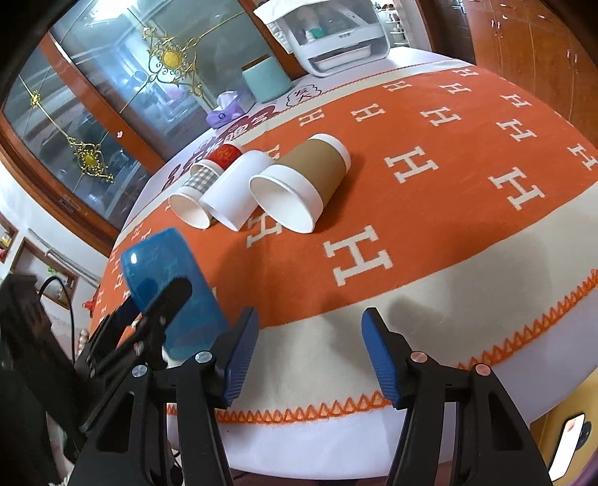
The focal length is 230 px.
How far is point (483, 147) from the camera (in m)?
0.172
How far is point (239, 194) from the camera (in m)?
0.233
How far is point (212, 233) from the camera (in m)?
0.290
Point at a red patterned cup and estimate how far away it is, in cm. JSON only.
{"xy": [224, 154], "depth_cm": 29.9}
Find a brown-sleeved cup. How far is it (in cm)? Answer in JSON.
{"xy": [299, 183], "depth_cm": 17.1}
